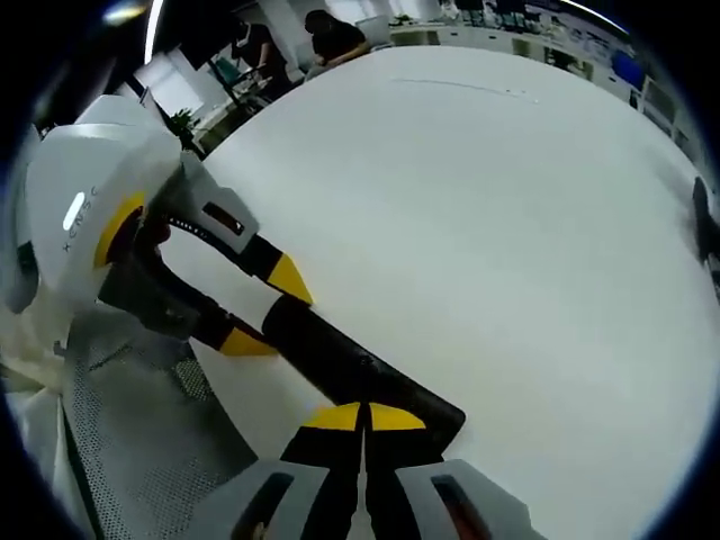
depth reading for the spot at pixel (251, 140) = 16in
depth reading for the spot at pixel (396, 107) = 11in
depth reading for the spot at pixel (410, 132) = 9in
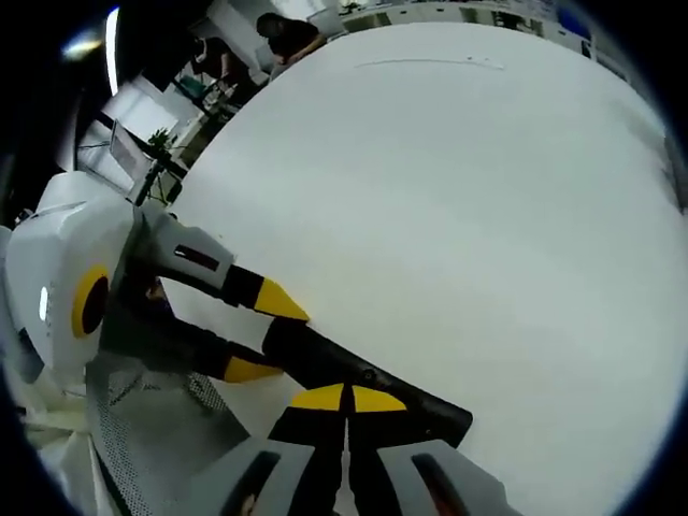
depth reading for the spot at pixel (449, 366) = 5in
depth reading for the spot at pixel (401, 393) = 5in
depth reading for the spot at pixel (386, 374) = 5in
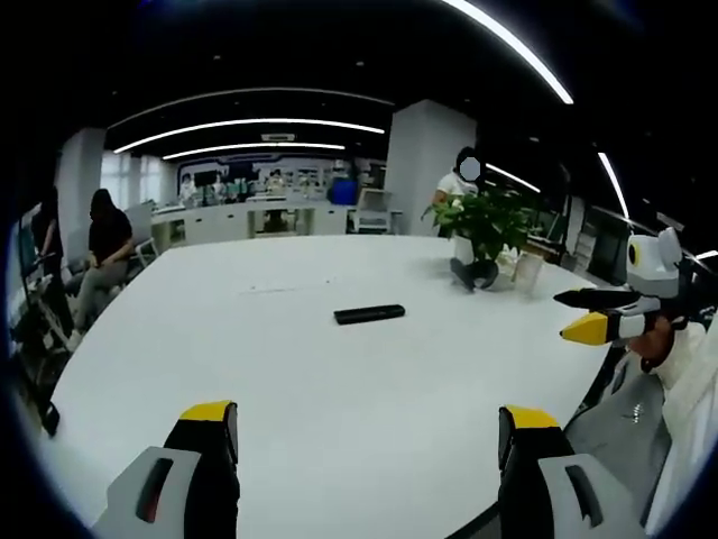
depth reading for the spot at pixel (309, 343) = 15in
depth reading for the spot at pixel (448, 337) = 17in
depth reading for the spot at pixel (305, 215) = 109in
